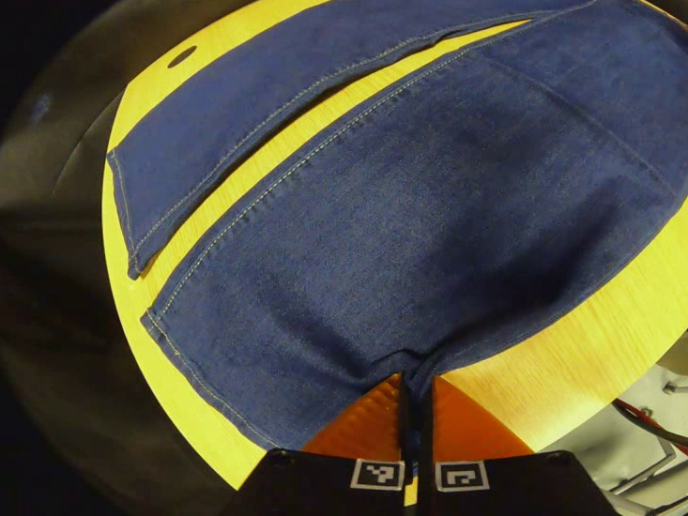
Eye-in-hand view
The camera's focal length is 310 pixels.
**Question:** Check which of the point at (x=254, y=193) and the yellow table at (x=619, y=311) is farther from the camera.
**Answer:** The point at (x=254, y=193).

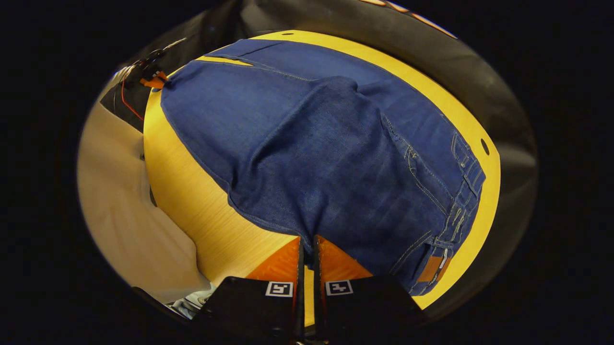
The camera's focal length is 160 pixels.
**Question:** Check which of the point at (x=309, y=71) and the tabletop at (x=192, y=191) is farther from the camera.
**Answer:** The point at (x=309, y=71).

